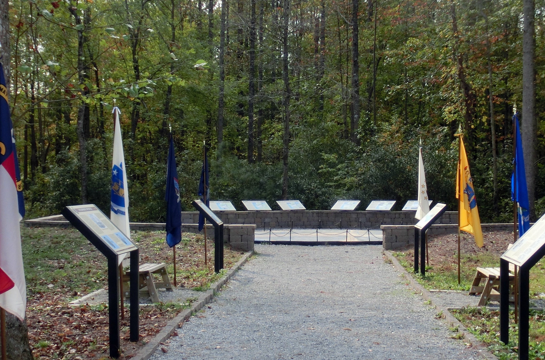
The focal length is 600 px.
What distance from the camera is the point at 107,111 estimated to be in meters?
29.8

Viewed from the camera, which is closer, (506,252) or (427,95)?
(506,252)

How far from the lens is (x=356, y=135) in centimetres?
2305

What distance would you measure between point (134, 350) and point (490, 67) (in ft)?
58.2

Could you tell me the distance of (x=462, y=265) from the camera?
1121 cm

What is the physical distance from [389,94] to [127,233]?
2127cm

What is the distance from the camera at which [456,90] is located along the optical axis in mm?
21441

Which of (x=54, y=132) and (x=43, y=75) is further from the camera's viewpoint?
(x=54, y=132)

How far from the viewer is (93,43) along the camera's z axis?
21.7m

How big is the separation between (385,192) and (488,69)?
5.82 meters

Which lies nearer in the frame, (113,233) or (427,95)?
(113,233)

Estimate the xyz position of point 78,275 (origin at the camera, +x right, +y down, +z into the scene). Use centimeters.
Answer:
(-320, 159, 1028)

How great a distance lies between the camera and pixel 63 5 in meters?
6.37

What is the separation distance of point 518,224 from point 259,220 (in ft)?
37.4

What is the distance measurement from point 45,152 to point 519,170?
29444 mm

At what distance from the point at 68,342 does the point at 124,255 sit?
3.63 ft

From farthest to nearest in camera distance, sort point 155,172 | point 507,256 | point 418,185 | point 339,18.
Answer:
1. point 339,18
2. point 155,172
3. point 418,185
4. point 507,256

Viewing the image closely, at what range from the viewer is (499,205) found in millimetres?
20068

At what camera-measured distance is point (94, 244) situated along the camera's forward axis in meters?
5.54

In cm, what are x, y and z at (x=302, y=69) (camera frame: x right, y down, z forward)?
(126, -450, 2464)

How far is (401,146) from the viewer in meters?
21.1

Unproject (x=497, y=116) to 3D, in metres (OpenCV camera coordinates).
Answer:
(8.47, -2.38, 22.03)

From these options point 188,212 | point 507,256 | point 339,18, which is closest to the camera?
point 507,256
